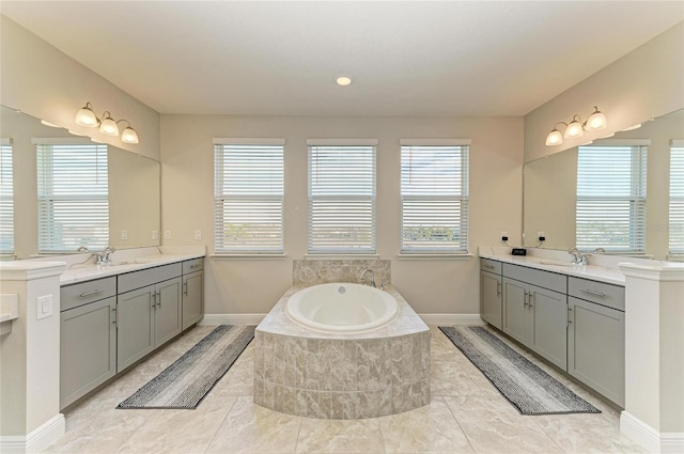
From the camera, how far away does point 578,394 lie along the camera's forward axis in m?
2.18

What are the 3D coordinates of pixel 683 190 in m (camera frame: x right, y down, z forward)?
(2.42, -0.26, 2.02)

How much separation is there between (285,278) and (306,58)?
2.47m

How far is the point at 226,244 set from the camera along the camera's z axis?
3.67 m

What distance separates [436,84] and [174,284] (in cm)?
343

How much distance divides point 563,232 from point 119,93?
4.91 meters

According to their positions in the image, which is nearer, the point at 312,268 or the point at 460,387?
the point at 460,387

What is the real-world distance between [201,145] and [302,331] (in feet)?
9.40

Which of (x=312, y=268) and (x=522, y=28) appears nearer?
(x=522, y=28)

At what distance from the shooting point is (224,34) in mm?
2125

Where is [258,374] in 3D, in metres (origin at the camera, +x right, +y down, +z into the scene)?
(-0.59, 1.04, 2.00)

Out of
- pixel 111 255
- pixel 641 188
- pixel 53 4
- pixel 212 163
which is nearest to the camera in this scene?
pixel 53 4

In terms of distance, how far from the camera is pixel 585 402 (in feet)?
6.84

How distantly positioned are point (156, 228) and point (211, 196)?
2.53 ft

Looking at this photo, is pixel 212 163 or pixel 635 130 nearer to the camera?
pixel 635 130

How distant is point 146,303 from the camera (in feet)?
8.63

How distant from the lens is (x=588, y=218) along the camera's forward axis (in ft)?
8.92

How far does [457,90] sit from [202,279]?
146 inches

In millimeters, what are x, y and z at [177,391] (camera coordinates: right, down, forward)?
(-1267, 1271, 2201)

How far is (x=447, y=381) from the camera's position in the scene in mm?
2320

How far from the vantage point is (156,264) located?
277cm

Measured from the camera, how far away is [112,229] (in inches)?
115

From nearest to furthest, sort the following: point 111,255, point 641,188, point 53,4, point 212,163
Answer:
1. point 53,4
2. point 641,188
3. point 111,255
4. point 212,163
